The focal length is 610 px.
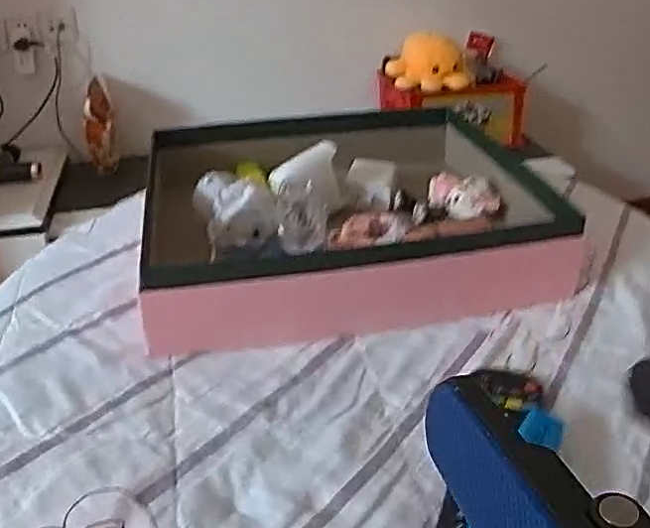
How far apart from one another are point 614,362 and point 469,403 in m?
0.273

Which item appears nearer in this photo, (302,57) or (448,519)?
(448,519)

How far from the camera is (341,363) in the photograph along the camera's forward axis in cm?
33.8

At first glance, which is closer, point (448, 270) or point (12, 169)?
point (448, 270)

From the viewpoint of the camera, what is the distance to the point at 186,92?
137.1 centimetres

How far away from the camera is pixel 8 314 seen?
362 mm

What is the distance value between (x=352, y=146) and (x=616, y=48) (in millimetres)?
1492

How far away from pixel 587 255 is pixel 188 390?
0.985 feet

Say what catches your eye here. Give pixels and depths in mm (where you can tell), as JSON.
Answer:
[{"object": "remote", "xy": [506, 396]}, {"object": "yellow plush", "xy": [432, 64], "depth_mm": 1301}, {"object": "pink box", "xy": [362, 297], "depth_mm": 347}]

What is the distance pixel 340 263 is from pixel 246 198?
10.2 centimetres

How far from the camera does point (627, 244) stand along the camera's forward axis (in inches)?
17.35

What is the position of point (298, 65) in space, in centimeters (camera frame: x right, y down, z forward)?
(-5.3, -47.1, 141.0)

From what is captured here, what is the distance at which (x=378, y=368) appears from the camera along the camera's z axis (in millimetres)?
335

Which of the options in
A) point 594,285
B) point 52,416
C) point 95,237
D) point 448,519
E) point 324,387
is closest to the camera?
point 448,519

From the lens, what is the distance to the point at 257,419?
29.9cm

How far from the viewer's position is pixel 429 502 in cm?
25.5

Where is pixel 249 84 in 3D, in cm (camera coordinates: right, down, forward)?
(-17.1, -42.4, 140.4)

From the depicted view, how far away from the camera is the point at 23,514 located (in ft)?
0.756
